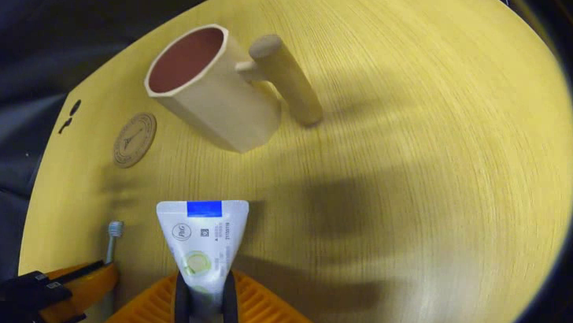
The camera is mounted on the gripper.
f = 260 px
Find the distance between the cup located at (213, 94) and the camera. Approx. 16.1 cm
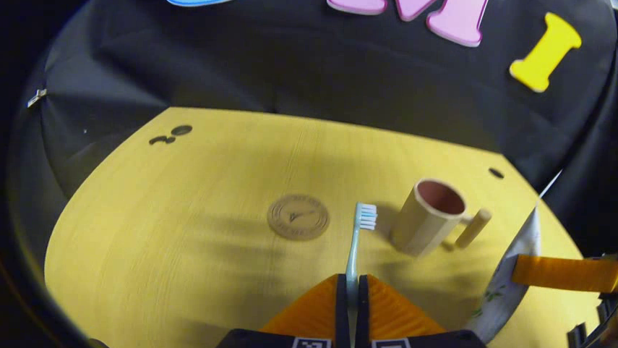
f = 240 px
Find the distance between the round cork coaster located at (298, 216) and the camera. Approx. 34.7 cm
